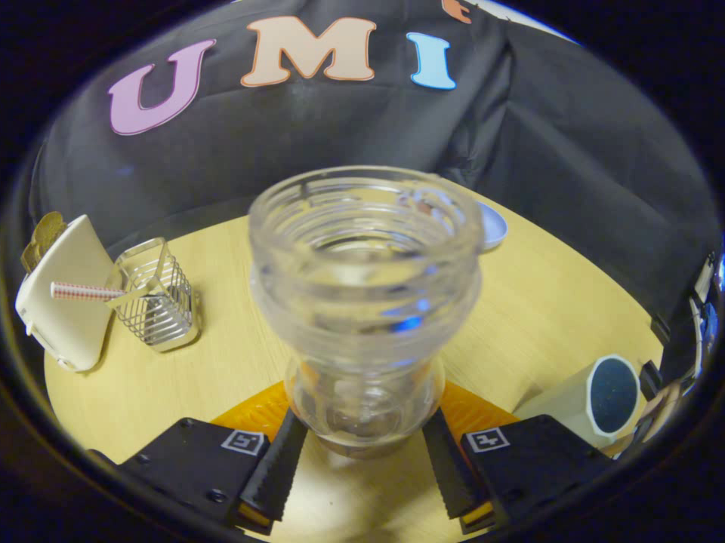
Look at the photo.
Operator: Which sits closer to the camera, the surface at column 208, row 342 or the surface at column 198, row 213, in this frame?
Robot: The surface at column 208, row 342.
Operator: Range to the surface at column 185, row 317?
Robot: Around 18.8 centimetres.
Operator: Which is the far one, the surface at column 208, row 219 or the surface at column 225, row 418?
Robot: The surface at column 208, row 219.
